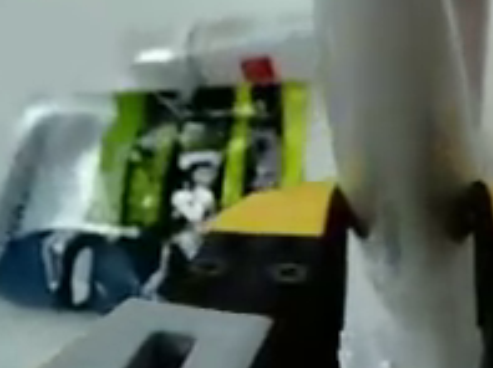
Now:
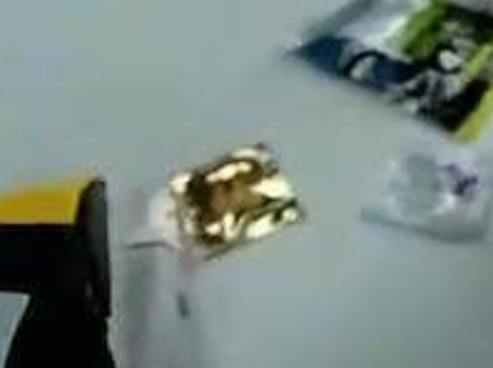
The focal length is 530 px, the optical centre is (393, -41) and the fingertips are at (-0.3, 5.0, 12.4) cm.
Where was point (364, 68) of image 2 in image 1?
[84, 276]
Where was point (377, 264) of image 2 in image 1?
out of view
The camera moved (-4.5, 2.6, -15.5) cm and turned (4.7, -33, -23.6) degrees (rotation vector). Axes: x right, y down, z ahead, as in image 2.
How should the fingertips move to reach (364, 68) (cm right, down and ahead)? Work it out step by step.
Same point in image 1: (84, 276)
Lens distortion: too large to triangulate
Depth ≈ 35.5 cm
Right of the camera = (x - centre x) * depth / focal length = (364 - 393) * 35.5 / 530 = -1.9 cm
Down from the camera = (y - centre y) * depth / focal length = (68 - (-41)) * 35.5 / 530 = 7.3 cm
Offset = (right, down, depth) - fingertips = (-1.9, 7.3, 35.5) - (-0.3, 5.0, 12.4) = (-1.6, 2.3, 23.1) cm
Would the fingertips close on that exact spot? no
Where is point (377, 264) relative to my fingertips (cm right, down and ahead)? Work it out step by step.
Same point in image 1: out of view, so can't triangulate
Depth ≈ 22.8 cm
Right of the camera ≈ -0.8 cm
Down from the camera ≈ 15.0 cm
Offset = (right, down, depth) - fingertips = (-0.8, 15.0, 22.8) - (-0.3, 5.0, 12.4) = (-0.5, 10.0, 10.4) cm
Would the fingertips close on that exact spot? no
